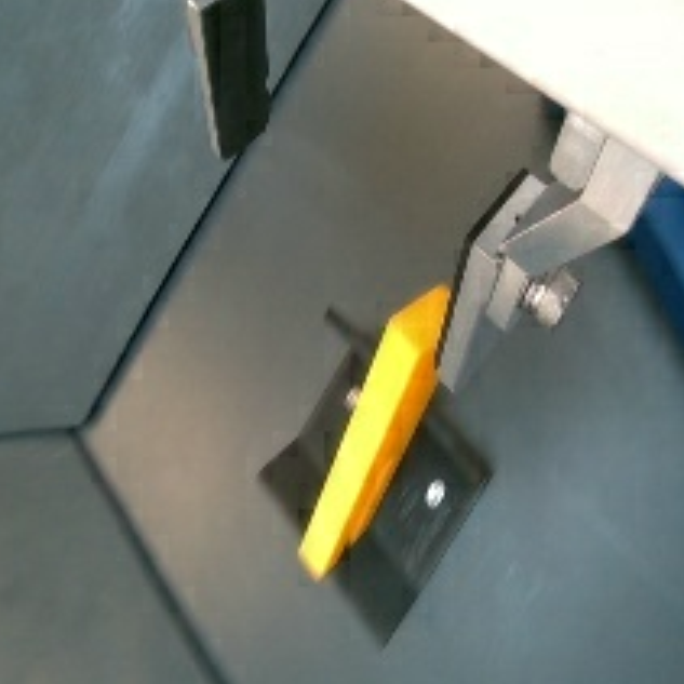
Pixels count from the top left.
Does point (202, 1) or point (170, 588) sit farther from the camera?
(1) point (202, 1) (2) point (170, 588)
2
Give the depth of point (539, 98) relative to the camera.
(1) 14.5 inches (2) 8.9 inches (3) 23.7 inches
1
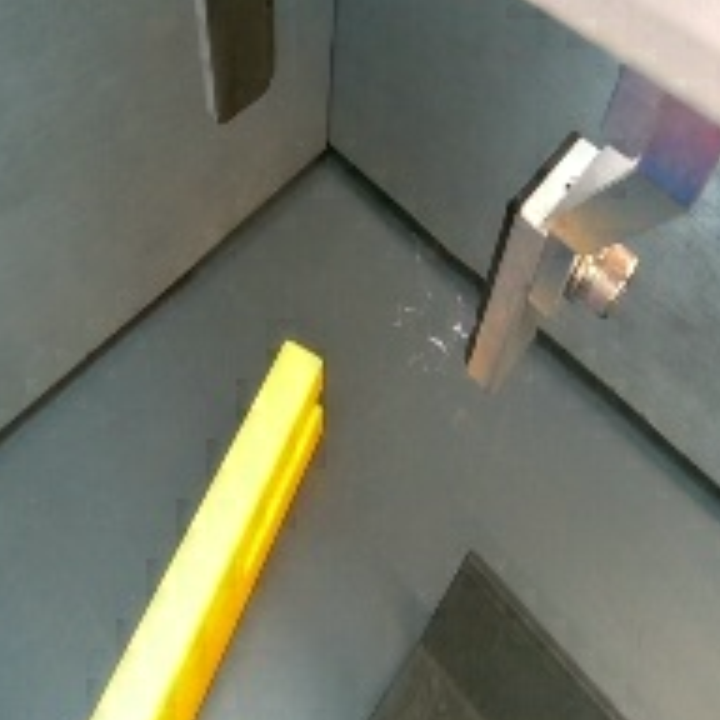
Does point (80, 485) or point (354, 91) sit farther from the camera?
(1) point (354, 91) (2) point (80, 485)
1
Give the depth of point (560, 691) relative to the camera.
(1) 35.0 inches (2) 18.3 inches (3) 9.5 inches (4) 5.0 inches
3
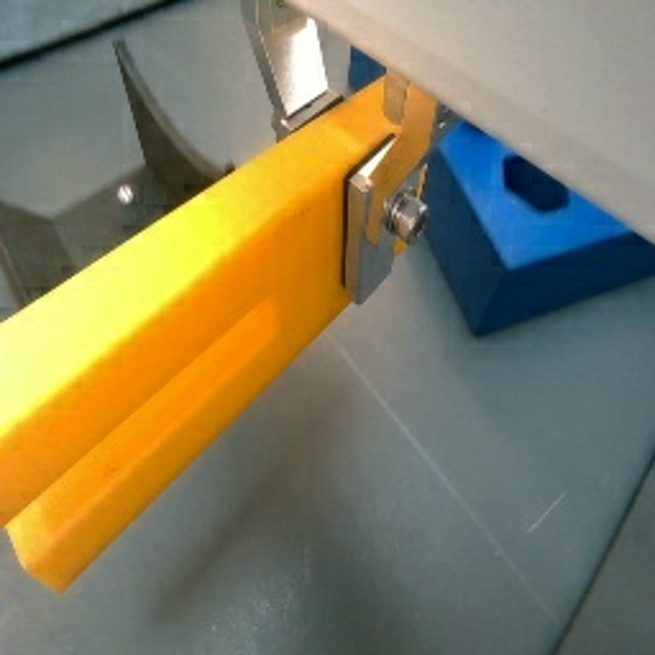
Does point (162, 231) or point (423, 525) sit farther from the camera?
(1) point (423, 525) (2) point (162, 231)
1
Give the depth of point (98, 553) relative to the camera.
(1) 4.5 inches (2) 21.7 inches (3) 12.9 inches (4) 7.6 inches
1
